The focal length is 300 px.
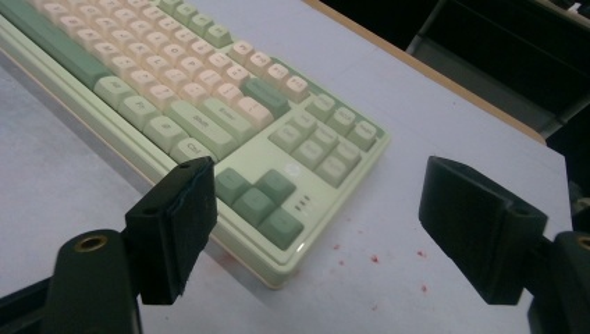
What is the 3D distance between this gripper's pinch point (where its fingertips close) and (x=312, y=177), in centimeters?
8.4

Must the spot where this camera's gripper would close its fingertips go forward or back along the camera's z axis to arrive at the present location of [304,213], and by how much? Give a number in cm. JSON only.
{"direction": "forward", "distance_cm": 6.5}

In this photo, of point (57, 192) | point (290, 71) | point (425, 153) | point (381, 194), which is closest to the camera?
point (57, 192)

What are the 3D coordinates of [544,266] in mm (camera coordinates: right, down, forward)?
(54, 21, 64)

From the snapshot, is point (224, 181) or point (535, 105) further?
point (535, 105)

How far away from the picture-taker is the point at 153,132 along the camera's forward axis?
17.9 cm

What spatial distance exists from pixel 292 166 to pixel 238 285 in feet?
0.26

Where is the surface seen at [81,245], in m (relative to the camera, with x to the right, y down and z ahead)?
(-0.046, 0.017, 0.064)

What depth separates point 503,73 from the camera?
1.42 meters

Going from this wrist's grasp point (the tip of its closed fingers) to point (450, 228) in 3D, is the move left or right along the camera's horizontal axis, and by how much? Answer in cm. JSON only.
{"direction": "right", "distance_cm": 3.6}

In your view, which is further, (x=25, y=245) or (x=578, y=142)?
(x=578, y=142)

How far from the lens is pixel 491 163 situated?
12.97 inches

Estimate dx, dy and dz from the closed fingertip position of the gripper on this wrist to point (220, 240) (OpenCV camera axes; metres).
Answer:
(-0.050, 0.034, 0.055)

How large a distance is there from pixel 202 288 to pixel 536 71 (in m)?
1.72

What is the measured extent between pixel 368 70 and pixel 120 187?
0.31 meters

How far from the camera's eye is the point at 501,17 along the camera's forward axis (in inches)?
51.73

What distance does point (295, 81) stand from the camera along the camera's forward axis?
23.8 cm

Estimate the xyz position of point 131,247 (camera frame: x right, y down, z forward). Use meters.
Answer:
(-0.036, 0.018, 0.067)

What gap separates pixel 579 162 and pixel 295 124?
1825 millimetres

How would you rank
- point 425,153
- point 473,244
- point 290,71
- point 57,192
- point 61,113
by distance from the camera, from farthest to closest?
1. point 425,153
2. point 290,71
3. point 61,113
4. point 57,192
5. point 473,244

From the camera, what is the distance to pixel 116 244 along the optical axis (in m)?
0.06

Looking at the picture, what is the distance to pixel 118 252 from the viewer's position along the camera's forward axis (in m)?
0.06

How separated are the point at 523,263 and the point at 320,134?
15.3cm

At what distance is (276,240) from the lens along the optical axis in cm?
16.0

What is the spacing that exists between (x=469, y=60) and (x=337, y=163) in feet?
5.24

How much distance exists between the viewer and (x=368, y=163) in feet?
0.72

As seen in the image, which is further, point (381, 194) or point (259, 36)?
point (259, 36)
